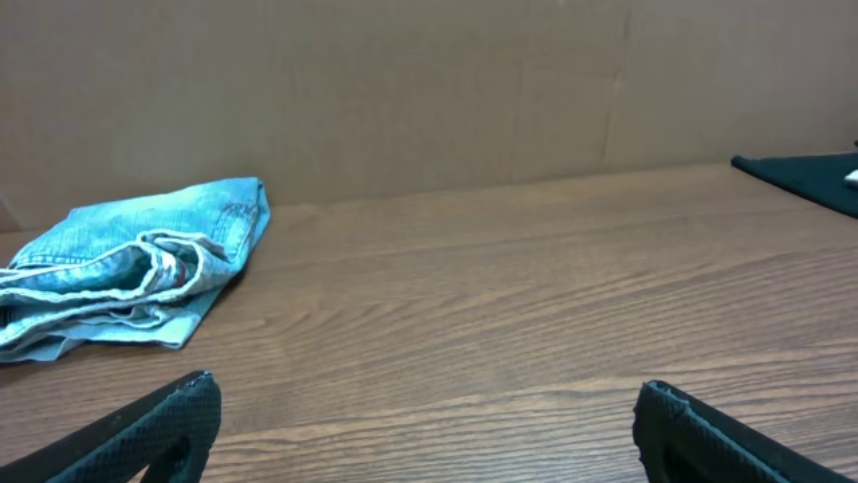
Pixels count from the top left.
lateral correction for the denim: Left
